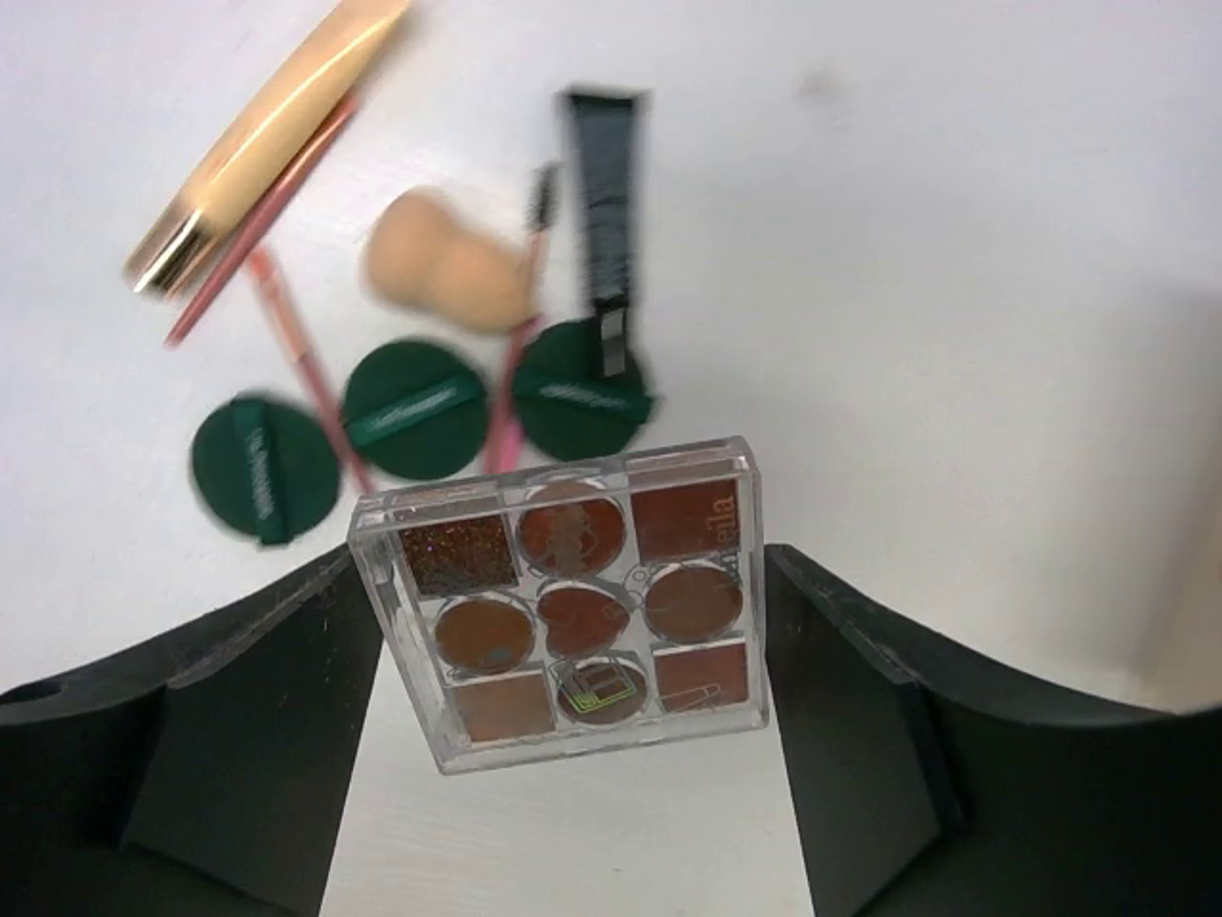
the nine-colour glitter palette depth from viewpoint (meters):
0.132
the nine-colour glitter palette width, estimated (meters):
0.067
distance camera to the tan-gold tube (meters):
0.239
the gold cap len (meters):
0.033
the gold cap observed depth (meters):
0.243
